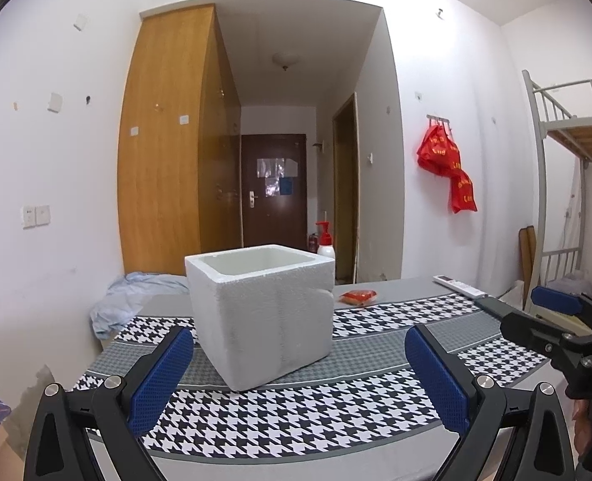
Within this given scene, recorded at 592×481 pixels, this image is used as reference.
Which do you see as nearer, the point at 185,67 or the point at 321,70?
the point at 185,67

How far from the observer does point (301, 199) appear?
4098mm

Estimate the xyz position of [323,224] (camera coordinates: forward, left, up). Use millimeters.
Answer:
(555, -59, 35)

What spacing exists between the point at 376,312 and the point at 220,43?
7.776 feet

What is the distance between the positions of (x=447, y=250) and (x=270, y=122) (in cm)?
335.9

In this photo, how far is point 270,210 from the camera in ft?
13.342

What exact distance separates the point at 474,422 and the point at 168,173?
1.676 meters

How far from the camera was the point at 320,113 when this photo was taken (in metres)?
3.602

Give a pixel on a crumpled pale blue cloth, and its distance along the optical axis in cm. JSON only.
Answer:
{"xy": [130, 300], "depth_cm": 115.0}

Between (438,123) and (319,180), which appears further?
(319,180)

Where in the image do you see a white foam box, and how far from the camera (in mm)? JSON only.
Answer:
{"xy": [260, 316], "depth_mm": 297}

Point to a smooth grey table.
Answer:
(279, 479)

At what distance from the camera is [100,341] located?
1.058 meters

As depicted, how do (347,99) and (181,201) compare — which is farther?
(347,99)

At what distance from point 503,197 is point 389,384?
2.147 meters

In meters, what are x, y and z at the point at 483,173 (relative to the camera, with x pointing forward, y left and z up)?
(1.544, -1.437, 0.539)

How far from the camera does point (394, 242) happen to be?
5.506ft

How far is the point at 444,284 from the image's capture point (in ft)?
2.174

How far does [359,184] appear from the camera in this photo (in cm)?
227.0

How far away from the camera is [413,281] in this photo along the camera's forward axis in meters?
0.732
